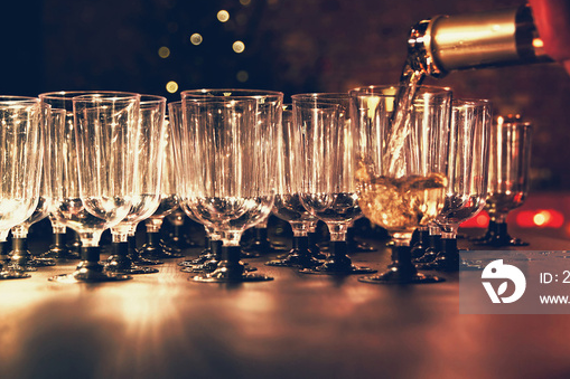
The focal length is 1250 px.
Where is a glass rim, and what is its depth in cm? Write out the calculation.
Pixel: (230, 93)
Edges: (180, 93), (283, 94)
Apparent size = sqrt((283 - 180)**2 + (94 - 93)**2) = 103 px
Physical size ~ 7.3 cm
Distance from the camera = focal length * physical size / apparent size = 1250 * 7.3 / 103 = 88.6 cm
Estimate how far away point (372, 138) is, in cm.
84.9
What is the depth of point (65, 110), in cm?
89.4
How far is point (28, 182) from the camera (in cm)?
87.2
